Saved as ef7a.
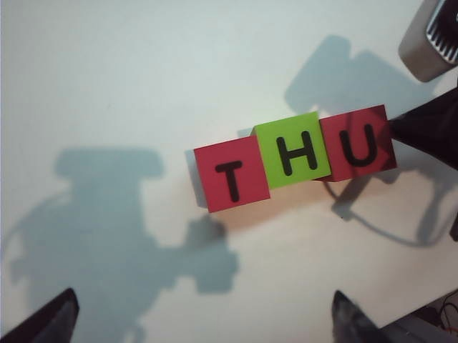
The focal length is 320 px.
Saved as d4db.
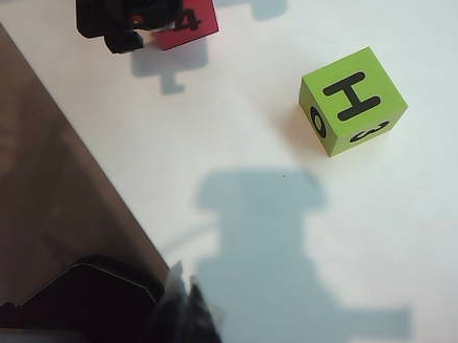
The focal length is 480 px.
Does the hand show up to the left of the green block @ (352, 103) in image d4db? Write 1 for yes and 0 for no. 1
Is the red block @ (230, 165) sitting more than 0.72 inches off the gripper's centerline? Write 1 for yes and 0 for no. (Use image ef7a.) 1
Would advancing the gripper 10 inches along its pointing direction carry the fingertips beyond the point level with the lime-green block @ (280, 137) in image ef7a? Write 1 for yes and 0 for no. 1
